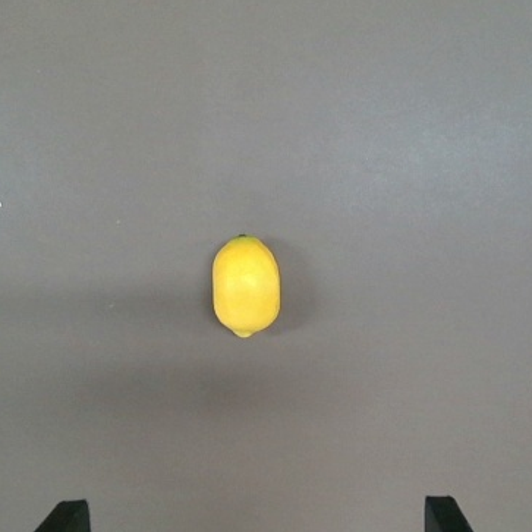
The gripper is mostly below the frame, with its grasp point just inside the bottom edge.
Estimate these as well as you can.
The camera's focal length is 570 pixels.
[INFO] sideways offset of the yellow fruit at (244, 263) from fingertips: Left 1.2 inches
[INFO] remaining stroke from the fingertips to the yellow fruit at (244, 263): 12.9 inches
